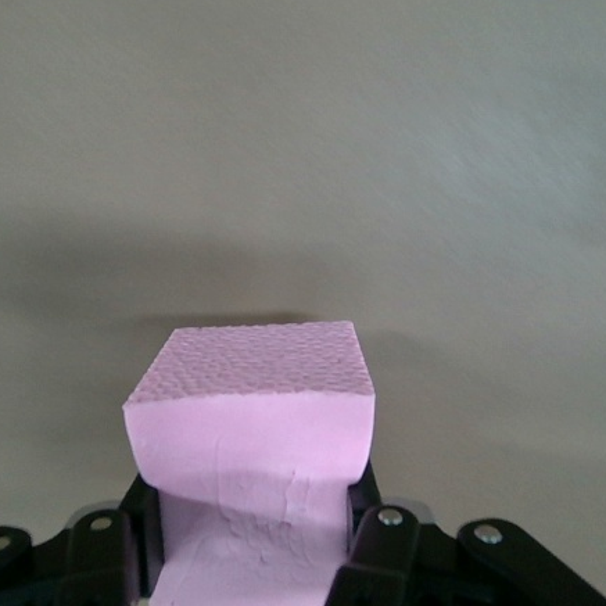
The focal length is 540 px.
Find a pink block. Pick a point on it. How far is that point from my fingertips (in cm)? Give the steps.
Where the fingertips would meet: at (259, 470), depth ≈ 16.4 cm
Pink block: at (250, 419), depth ≈ 12.5 cm
Ahead = object depth - fingertip depth = 12.5 - 16.4 = -3.9 cm
Right of the fingertips ≈ 0.0 cm
Down from the fingertips ≈ -2.6 cm
Total distance = √(ahead² + right² + down²) = √((-3.9)² + 0.0² + (-2.6)²) = 4.7 cm
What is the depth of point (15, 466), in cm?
22.9
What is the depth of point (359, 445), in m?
0.127
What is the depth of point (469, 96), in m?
0.206
